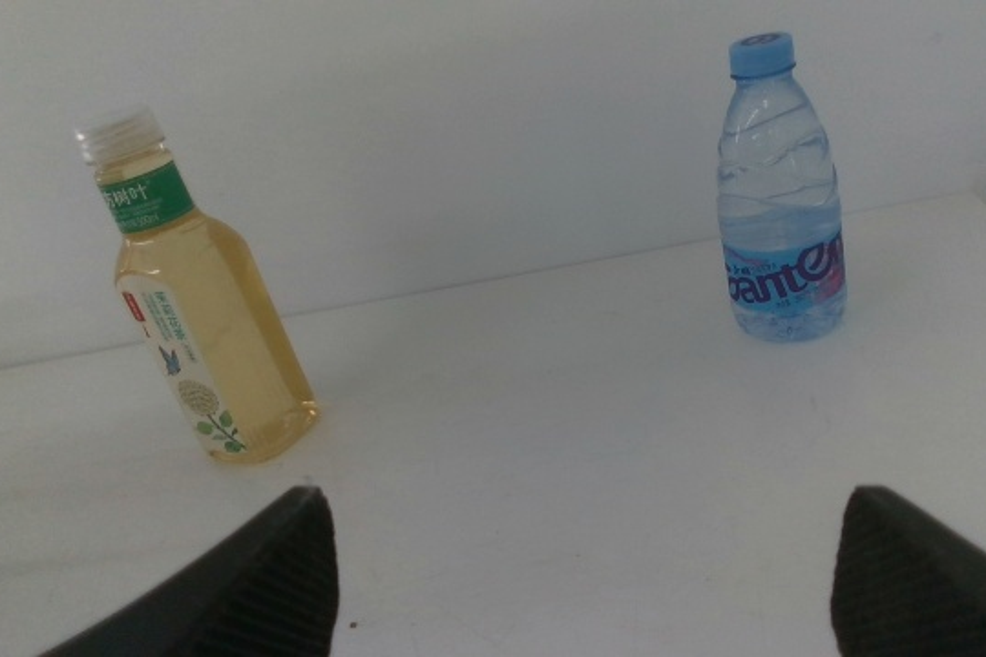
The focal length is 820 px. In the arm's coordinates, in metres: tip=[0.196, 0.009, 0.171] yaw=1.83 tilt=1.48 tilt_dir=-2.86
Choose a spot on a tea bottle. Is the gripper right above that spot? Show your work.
Tea bottle: pixel (205, 312)
Spot straight below the gripper: below the picture
Offset right in the picture ~ -0.208 m
Offset up in the picture ~ 0.309 m
Picture right, in the arm's axes = (cos(yaw), sin(yaw)) = (cos(1.83), sin(1.83)) = (-0.256, 0.967)
Picture up, in the arm's axes = (-sin(yaw), cos(yaw)) = (-0.967, -0.256)
Move = offset right * picture right + offset up * picture up = -0.208 * (-0.256, 0.967) + 0.309 * (-0.967, -0.256) = (-0.246, -0.280) m
Target = tip + move = (0.196, 0.009) + (-0.246, -0.280) = (-0.050, -0.271) m
Length of the move = sqrt((-0.246)**2 + (-0.280)**2) = 0.373 m
Lined up (within 0.02 m)? 0.373 >= 0.02, so no
